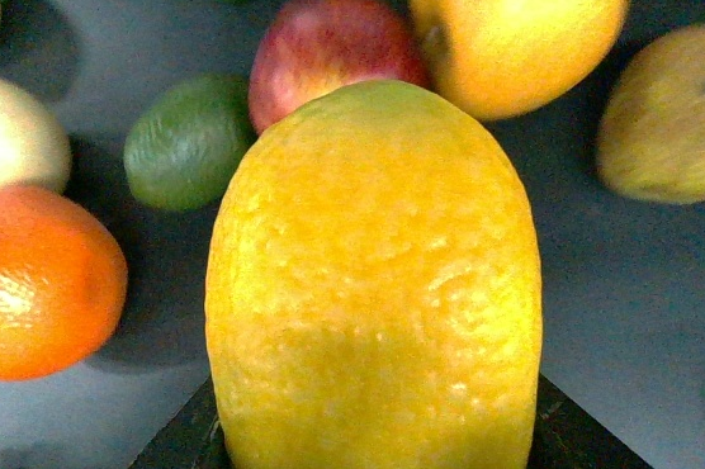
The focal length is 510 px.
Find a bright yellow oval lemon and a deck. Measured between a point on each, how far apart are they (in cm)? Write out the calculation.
Bright yellow oval lemon: at (375, 316), depth ≈ 6.4 cm
Deck: at (642, 331), depth ≈ 21.7 cm
Offset across the image ≈ 13.4 cm
Depth offset = 21.7 - 6.4 = 15.3 cm
Distance = √(offset across the image² + depth offset²) = √(13.4² + 15.3²) = 20.3 cm
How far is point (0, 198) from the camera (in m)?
0.227
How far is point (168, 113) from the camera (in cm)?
24.3
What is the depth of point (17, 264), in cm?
21.3
